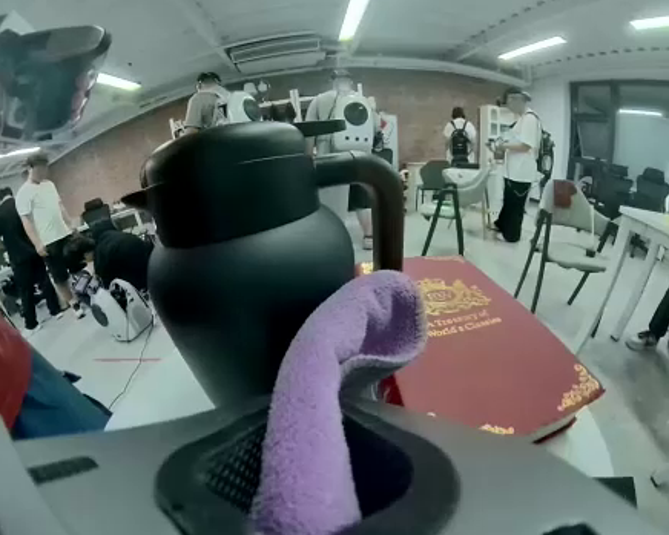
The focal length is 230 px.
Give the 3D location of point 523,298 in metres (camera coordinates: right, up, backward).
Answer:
(1.308, -0.190, -1.358)

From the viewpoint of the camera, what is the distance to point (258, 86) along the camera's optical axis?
2.977 meters

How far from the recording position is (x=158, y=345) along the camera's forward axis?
46.84 inches

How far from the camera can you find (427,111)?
385.8cm

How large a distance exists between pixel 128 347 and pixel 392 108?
500.0cm

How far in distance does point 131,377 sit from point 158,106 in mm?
4856

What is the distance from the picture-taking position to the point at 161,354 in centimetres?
111.4

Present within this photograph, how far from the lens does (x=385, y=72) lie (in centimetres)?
351.1

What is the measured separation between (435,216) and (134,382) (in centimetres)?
225.9

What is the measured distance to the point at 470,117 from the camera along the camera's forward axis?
3.923 metres

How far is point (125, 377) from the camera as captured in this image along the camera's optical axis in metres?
0.941

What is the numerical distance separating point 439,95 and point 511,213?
3157 mm

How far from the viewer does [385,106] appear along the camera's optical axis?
3.780 metres

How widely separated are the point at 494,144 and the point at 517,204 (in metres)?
0.641

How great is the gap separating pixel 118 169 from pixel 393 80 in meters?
5.676

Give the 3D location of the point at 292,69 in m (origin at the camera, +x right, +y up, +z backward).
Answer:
(-0.649, 3.395, -3.266)

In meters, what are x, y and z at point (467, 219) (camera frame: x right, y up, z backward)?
(1.884, 0.688, -3.067)

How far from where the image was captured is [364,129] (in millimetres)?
1581
